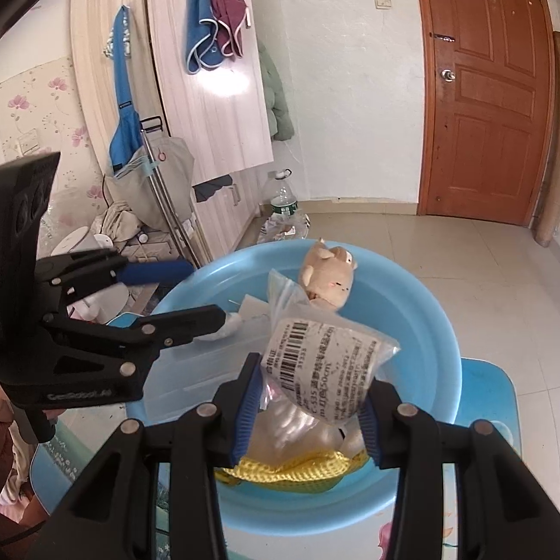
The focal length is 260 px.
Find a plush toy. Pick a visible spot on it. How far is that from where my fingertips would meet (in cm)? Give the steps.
Where the fingertips would meet: pixel (309, 363), depth ≈ 12.9 cm
Plush toy: pixel (328, 276), depth ≈ 21.1 cm
Ahead = object depth - fingertip depth = 21.1 - 12.9 = 8.2 cm
Right of the fingertips ≈ 1.6 cm
Down from the fingertips ≈ -4.8 cm
Straight-line distance = √(ahead² + right² + down²) = √(8.2² + 1.6² + (-4.8)²) = 9.6 cm
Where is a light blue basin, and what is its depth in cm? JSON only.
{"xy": [422, 319], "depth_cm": 19.5}
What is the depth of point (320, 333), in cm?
10.1
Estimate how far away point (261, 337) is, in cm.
18.9
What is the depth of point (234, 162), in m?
0.85
